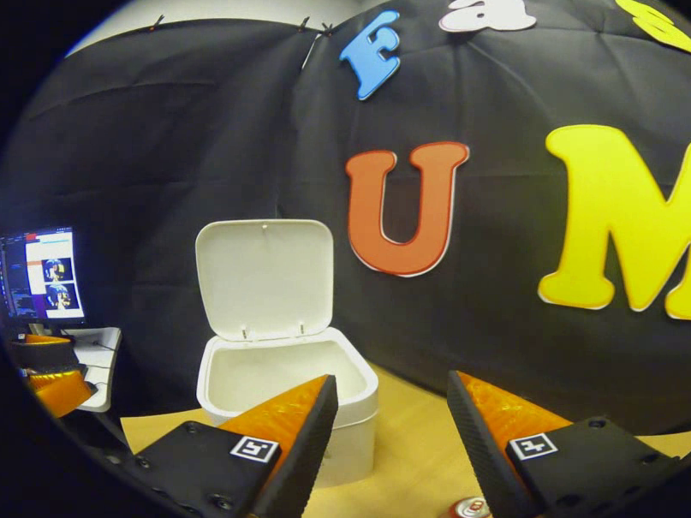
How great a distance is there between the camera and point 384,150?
0.538 m

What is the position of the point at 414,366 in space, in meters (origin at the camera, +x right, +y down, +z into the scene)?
(0.144, 0.274, 0.553)

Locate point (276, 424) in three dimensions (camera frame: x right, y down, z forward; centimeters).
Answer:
(-3.3, 8.0, 9.5)

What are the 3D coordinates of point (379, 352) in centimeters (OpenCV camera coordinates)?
(7.6, 25.8, 62.7)

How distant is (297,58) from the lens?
825 millimetres

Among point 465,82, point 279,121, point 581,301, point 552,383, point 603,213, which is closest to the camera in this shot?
point 603,213

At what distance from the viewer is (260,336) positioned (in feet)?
1.364

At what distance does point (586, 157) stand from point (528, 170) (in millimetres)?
96

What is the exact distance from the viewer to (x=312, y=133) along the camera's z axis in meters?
0.738

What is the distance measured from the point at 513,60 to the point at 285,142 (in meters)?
0.761

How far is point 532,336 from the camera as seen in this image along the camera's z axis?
0.335 metres

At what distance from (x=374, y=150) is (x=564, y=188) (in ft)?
1.319

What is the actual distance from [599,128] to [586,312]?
0.303 m

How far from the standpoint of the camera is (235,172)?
0.833m

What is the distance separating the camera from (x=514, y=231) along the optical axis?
0.348 metres

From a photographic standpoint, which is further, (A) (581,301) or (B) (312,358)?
(B) (312,358)

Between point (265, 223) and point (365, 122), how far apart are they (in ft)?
1.303

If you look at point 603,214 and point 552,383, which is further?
point 552,383

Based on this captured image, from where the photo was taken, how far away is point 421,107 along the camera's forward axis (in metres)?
0.446

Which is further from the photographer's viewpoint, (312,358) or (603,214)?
(312,358)

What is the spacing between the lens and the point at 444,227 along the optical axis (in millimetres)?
455

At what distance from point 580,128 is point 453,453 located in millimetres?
663

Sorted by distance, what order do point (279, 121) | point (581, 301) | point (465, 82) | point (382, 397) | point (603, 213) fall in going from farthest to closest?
point (279, 121)
point (382, 397)
point (465, 82)
point (581, 301)
point (603, 213)
